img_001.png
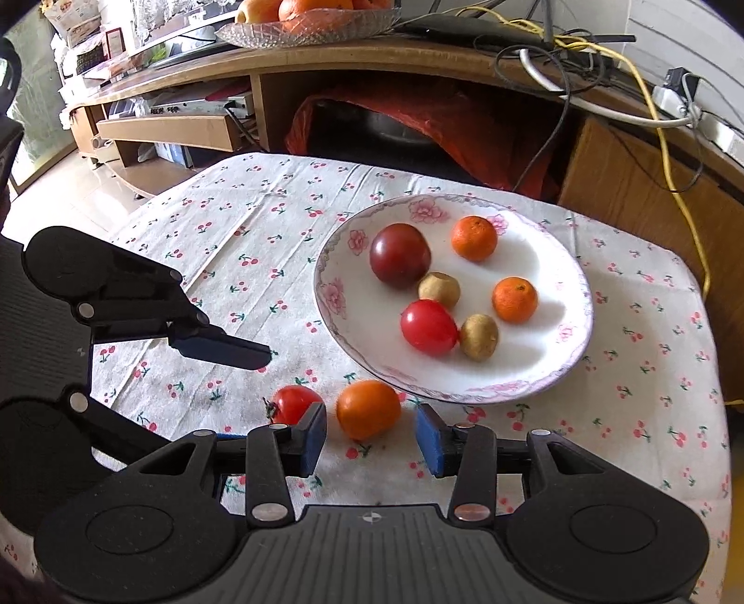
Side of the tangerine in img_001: right.
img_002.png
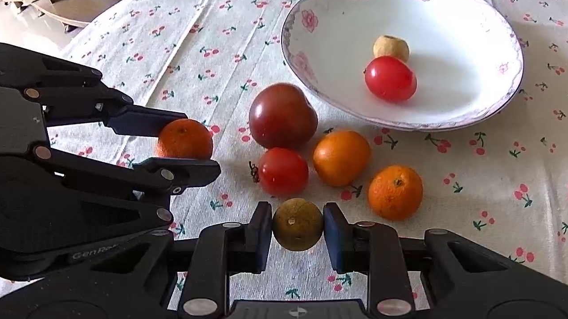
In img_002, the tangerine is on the left.
